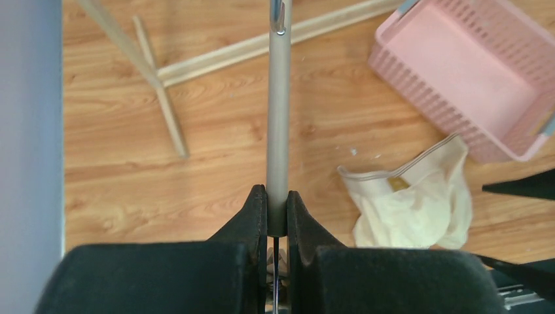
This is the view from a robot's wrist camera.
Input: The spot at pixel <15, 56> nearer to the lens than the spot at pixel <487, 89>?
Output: Yes
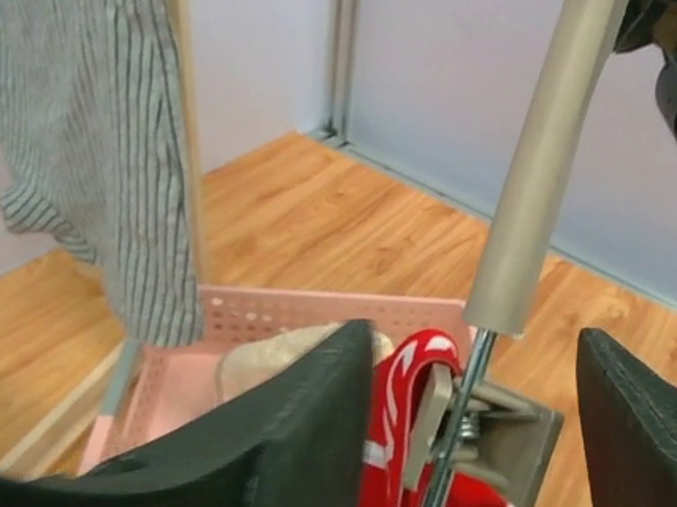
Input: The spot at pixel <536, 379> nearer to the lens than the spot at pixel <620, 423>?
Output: No
